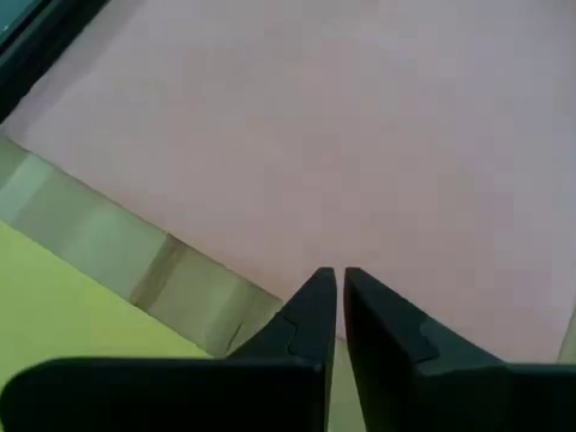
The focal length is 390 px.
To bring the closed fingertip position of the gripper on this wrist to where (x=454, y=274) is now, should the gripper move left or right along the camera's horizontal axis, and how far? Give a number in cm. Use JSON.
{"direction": "right", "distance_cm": 5.5}

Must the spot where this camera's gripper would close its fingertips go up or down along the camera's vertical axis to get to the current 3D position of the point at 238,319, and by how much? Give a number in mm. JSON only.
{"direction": "down", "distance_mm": 26}

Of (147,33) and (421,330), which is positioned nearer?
(421,330)

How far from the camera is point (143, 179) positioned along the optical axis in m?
0.211

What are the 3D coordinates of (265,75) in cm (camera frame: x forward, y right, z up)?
(22.1, -1.2, 8.0)

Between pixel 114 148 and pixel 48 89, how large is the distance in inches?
2.82

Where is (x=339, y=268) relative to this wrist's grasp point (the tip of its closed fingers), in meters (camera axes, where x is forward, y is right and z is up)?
(0.064, 0.008, -0.003)

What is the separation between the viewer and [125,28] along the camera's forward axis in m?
0.256

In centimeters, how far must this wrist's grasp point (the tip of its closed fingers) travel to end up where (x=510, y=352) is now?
8.7

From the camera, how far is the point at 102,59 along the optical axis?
9.82 inches

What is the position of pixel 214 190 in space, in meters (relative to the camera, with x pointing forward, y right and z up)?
(0.200, -0.037, 0.013)

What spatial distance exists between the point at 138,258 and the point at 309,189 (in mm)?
91

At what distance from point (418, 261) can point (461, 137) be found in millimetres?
66

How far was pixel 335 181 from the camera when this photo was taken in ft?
0.617

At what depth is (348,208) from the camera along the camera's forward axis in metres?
0.182

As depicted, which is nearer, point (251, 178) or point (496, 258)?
point (496, 258)

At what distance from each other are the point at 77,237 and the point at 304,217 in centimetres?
12.0

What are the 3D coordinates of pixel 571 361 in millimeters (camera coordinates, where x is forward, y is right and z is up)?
(141, 108, -55)

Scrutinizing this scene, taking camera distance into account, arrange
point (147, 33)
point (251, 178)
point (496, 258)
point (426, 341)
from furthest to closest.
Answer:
point (147, 33), point (251, 178), point (496, 258), point (426, 341)

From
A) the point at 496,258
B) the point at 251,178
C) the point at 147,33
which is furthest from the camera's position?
the point at 147,33

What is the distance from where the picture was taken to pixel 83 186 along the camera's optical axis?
0.713ft

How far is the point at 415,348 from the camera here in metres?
0.061

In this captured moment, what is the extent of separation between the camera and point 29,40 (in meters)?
0.249

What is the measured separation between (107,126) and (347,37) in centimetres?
14.7

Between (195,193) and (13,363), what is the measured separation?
115 mm

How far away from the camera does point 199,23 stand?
246 mm
